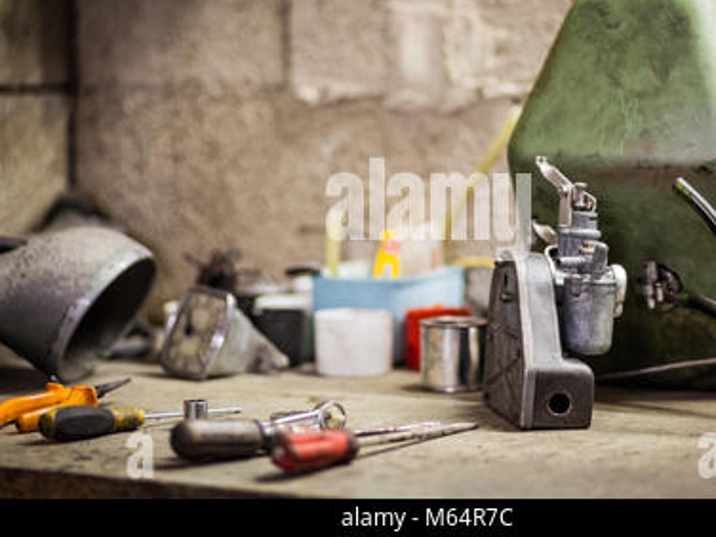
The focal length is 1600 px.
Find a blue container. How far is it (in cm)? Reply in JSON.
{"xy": [393, 296], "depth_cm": 172.2}
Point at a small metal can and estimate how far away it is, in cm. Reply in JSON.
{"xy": [452, 353], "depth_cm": 157.4}
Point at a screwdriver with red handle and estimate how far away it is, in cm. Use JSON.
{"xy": [345, 444], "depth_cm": 126.4}
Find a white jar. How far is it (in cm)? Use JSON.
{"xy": [353, 341], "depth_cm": 166.7}
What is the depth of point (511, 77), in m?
1.848
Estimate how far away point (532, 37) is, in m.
1.832
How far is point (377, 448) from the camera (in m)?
1.336
